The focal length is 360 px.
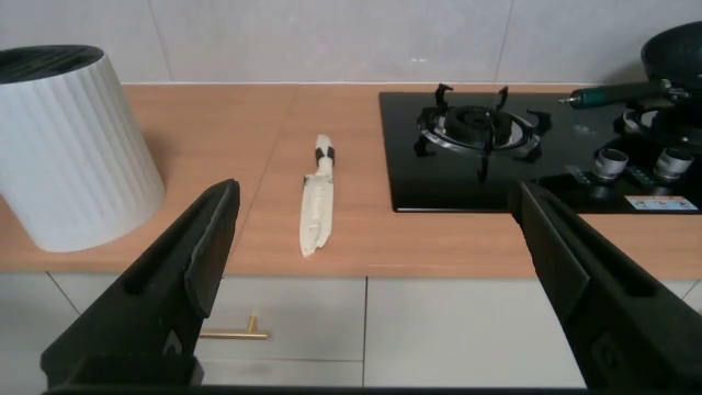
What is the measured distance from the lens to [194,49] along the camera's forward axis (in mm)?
851

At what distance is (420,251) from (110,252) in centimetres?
37.7

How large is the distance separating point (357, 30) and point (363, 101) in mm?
174

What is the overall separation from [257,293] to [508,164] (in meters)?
0.447

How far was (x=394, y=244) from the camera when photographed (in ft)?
1.482

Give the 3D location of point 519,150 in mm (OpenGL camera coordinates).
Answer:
(300, 82, -628)

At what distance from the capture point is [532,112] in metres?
0.752

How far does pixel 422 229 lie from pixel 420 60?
556 millimetres

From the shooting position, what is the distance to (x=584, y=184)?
550mm

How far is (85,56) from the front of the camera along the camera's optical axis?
15.27 inches

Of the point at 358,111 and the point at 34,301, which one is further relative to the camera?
the point at 358,111

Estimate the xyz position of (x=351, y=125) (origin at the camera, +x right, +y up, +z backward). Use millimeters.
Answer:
(5, 141, -708)

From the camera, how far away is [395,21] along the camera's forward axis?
0.817 metres

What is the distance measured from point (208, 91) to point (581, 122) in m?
0.813

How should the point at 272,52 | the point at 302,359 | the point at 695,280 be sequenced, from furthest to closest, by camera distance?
the point at 272,52 > the point at 302,359 > the point at 695,280

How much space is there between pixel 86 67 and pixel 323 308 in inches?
15.93

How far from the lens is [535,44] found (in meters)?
0.855

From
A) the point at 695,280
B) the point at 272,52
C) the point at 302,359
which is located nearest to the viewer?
the point at 695,280

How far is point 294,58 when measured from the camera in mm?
867

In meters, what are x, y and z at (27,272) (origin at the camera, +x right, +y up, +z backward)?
(-0.402, -0.095, -0.445)

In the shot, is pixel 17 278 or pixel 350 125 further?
pixel 350 125

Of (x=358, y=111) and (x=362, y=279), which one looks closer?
(x=362, y=279)

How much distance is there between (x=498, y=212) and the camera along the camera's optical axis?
0.499m
